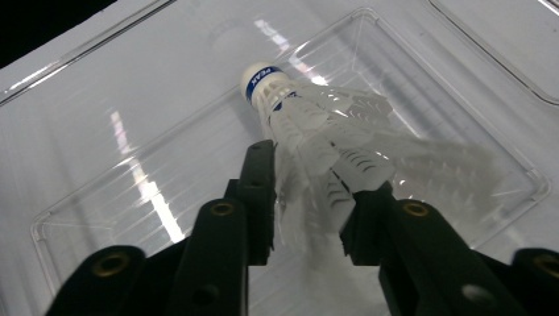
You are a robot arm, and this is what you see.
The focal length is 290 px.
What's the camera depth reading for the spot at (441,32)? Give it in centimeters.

I'd estimate 18.3 cm.

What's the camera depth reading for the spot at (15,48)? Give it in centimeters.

I'd estimate 22.1 cm.

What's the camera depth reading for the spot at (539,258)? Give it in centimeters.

I'd estimate 5.9 cm.

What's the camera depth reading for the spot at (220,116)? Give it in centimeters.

I'd estimate 18.2 cm.

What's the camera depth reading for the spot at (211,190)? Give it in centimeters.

I'd estimate 16.8 cm.

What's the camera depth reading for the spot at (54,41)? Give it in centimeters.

I'd estimate 21.8 cm.

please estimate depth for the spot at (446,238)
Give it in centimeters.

Around 6.2 cm.

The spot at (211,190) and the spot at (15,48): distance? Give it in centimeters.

Just about 20.2 cm.

